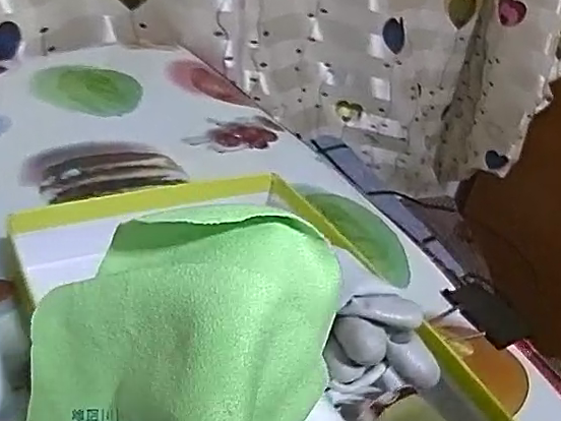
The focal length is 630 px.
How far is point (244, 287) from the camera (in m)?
0.13
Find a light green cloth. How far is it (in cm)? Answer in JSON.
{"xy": [196, 333], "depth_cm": 12.3}
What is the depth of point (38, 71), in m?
0.49
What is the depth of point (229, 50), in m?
0.59
